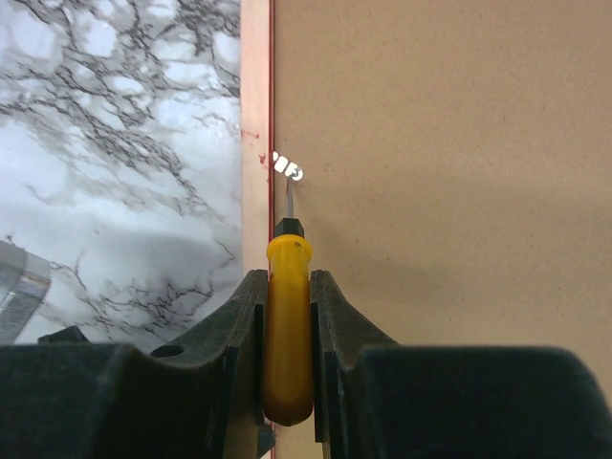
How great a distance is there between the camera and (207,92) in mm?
219

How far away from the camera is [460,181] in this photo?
0.200 metres

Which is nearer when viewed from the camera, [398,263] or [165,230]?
[398,263]

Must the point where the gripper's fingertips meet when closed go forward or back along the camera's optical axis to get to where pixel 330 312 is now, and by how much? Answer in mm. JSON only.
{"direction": "back", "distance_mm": 51}

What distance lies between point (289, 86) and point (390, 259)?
0.112 m

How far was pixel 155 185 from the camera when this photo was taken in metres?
0.232

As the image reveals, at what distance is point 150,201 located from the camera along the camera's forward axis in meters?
0.233

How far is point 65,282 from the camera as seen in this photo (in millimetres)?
250

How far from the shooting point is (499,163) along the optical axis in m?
0.196

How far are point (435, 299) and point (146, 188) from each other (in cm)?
18.5

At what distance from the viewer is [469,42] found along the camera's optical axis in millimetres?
192

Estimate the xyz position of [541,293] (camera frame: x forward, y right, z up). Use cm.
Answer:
(20.1, 12.6, -3.3)

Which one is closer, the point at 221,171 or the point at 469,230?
the point at 469,230

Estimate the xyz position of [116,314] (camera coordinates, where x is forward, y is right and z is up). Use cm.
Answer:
(24.9, -12.8, -5.5)

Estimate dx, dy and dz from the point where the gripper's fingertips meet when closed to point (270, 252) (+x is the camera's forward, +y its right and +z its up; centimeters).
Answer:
(0.1, -0.9, 1.1)

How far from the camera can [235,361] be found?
7.0 cm

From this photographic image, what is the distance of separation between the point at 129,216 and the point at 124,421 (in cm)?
22.5

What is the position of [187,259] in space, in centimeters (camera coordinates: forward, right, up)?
(23.6, -7.6, -1.8)

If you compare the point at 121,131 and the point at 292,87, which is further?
the point at 121,131

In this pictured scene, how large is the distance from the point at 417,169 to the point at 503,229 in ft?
0.183

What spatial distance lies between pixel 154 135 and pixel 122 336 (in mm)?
134

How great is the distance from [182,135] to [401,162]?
129mm

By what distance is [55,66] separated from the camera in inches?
9.04

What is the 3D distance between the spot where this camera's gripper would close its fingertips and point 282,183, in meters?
0.081

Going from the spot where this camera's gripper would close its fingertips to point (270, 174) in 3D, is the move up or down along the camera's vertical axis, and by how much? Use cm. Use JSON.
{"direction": "up", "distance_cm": 5.0}
